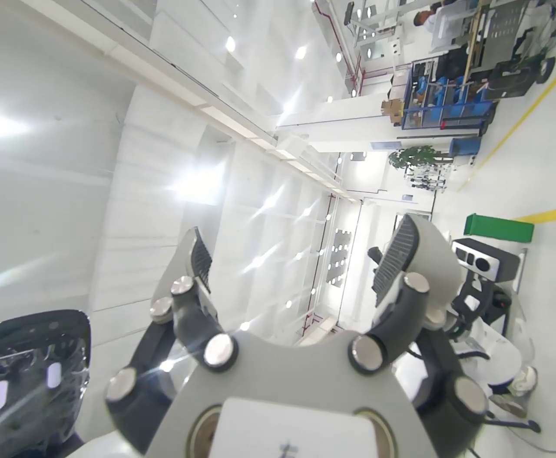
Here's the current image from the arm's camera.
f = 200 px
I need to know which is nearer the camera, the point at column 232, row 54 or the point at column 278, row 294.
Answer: the point at column 232, row 54
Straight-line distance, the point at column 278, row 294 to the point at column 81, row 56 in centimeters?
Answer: around 774 cm
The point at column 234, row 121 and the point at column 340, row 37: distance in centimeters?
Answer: around 458 cm
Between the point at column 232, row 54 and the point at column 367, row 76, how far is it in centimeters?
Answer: around 473 cm
